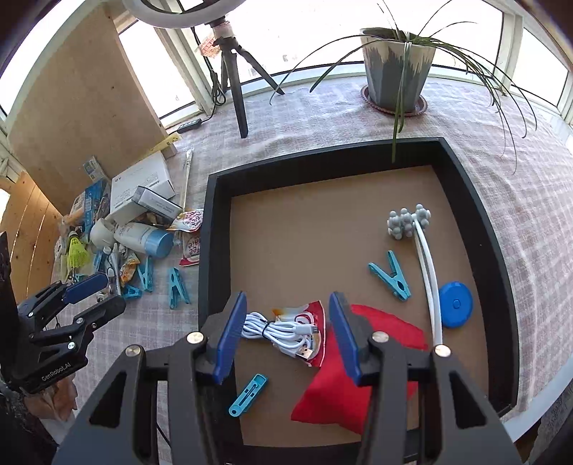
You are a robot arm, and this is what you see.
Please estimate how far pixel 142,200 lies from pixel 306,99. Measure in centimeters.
About 34.4 cm.

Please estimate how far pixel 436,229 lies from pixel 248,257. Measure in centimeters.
About 22.7 cm.

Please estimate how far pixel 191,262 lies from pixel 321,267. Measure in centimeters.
About 16.6 cm.

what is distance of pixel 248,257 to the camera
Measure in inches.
About 10.0 in.

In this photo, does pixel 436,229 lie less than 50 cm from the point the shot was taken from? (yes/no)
Yes.

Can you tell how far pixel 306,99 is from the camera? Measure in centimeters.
About 37.1 cm.

